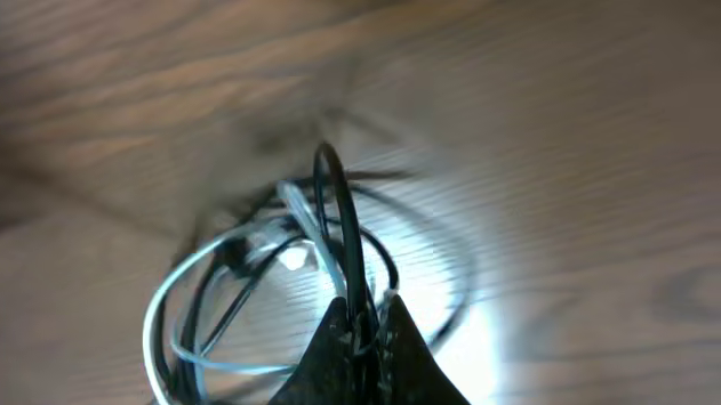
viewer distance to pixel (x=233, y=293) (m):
0.253
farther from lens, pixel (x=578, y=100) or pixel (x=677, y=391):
pixel (x=677, y=391)
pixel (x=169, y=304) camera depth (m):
0.260
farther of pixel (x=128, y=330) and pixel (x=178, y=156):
pixel (x=128, y=330)
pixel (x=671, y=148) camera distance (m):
0.204
